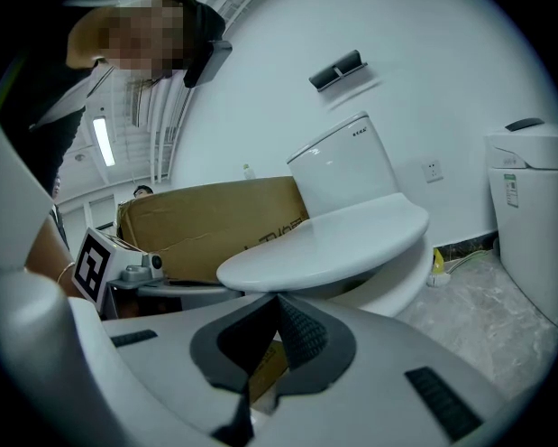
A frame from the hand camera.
The distance from the camera to pixel (x=160, y=265) is 5.5 inches.
The distance from the camera to pixel (x=349, y=146) is 15.0 inches.
The distance from the camera to pixel (x=299, y=133) is 27.8 inches.
The distance from the camera to pixel (x=270, y=207) is 18.7 inches.
The distance from the camera to pixel (x=211, y=227) is 12.4 inches.
The distance from the camera to pixel (x=342, y=140) is 15.3 inches.
The actual distance between pixel (x=349, y=146) and pixel (x=299, y=133) is close to 17.4 inches.
